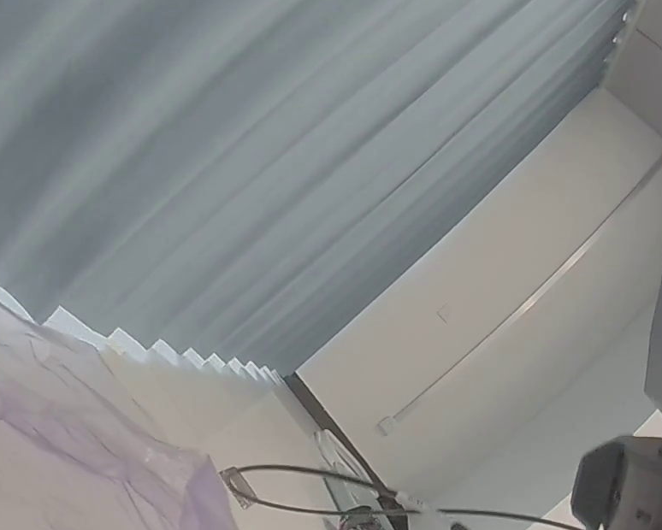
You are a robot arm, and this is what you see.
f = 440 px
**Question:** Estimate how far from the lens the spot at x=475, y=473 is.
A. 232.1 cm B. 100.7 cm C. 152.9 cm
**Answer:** A.

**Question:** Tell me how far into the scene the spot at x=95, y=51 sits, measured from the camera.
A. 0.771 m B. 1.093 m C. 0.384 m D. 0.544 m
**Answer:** D.

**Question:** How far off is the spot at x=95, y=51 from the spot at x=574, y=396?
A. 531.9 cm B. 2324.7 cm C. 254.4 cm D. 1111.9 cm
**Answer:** C.

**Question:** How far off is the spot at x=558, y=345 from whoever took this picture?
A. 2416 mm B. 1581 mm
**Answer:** A.

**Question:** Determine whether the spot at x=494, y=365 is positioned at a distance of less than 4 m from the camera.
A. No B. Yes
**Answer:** B.

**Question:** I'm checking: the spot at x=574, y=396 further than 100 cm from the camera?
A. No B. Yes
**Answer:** B.

